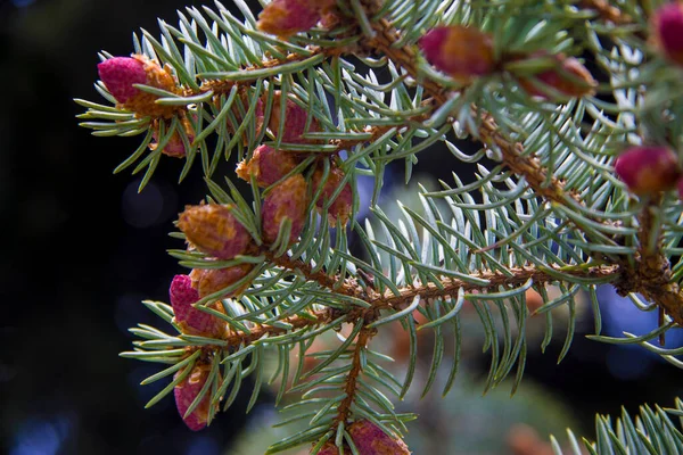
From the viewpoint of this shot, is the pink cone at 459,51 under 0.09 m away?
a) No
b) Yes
a
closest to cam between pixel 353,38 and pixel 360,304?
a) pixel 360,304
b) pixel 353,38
b
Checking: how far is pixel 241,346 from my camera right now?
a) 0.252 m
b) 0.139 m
a
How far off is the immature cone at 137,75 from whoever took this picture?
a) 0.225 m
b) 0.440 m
a
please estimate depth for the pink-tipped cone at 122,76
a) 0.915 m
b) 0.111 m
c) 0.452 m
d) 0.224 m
d
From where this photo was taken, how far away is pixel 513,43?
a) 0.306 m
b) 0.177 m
b
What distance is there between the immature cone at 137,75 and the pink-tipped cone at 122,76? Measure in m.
0.003 m
